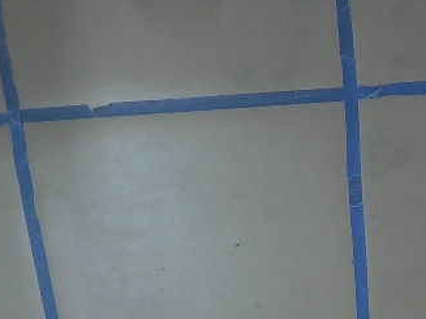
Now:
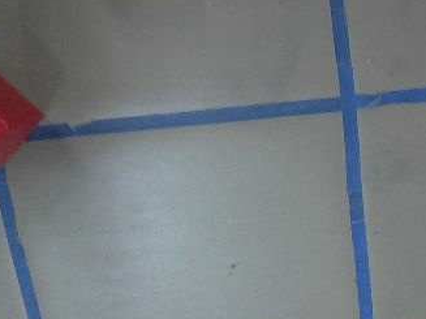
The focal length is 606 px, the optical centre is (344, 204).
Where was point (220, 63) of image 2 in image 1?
[233, 52]
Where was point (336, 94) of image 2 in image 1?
[340, 84]
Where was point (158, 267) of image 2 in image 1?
[166, 244]
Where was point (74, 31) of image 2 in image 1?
[98, 19]
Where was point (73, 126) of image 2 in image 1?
[92, 108]
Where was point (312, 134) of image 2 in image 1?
[315, 121]
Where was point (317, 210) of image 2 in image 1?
[318, 193]
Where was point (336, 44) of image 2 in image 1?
[341, 38]
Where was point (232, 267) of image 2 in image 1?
[236, 246]
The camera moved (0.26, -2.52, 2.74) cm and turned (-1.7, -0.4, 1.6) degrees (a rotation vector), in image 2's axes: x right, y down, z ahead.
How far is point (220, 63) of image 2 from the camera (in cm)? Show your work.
Match in image 1: (233, 52)
Lens distortion: small
Without the rotation = (233, 52) rotated by (1.7, 0.4, -1.6) degrees = (232, 36)
Shift in y = 36 - 63 = -27 px
Pixels from centre = 36 - 204 = -168 px
Depth = (focal length × move down - pixels from centre × move ahead) / shift = (606 × (-2.52) - (-168) × 2.74) / (-27) = (-1527.12 - (-460.32)) / (-27) = -1066.8 / (-27) = 39.5 cm
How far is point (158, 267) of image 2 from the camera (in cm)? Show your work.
Match in image 1: (166, 244)
Lens distortion: small
Without the rotation = (166, 244) rotated by (1.7, 0.4, -1.6) degrees = (172, 231)
Shift in y = 231 - 267 = -36 px
Pixels from centre = 231 - 204 = 27 px
Depth = (focal length × move down - pixels from centre × move ahead) / shift = (606 × (-2.52) - 27 × 2.74) / (-36) = (-1527.12 - 73.98) / (-36) = -1601.1 / (-36) = 44.5 cm
